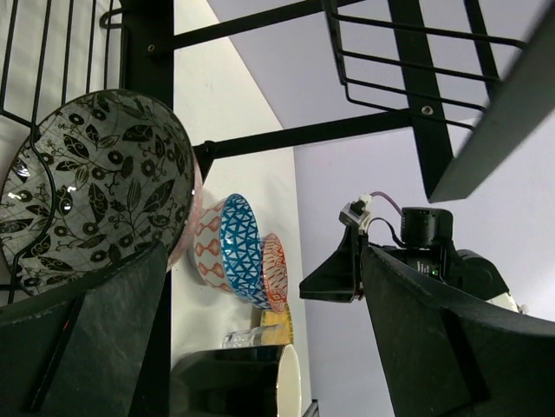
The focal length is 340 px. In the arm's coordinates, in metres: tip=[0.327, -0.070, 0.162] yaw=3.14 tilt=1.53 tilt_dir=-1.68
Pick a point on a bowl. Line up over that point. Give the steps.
Bowl: at (114, 148)
Where the gripper would land: (39, 280)
Error right in the picture ≈ -0.005 m (measured in the arm's xy plane; from this camera angle, the point appears right of the landing spot)
Error up in the picture ≈ 0.085 m
Picture right, in the arm's axes = (cos(yaw), sin(yaw)) = (cos(3.14), sin(3.14)) = (-1.000, 0.002)
Picture up, in the arm's axes = (-sin(yaw), cos(yaw)) = (-0.002, -1.000)
Move = error right * picture right + error up * picture up = -0.005 * (-1.000, 0.002) + 0.085 * (-0.002, -1.000) = (0.005, -0.085) m
Target = tip + move = (0.327, -0.070) + (0.005, -0.085) = (0.332, -0.155) m
Length of the move = sqrt(0.005^2 + (-0.085)^2) = 0.085 m
Lined up before the move (within 0.02 m)? 0.085 >= 0.02, so no
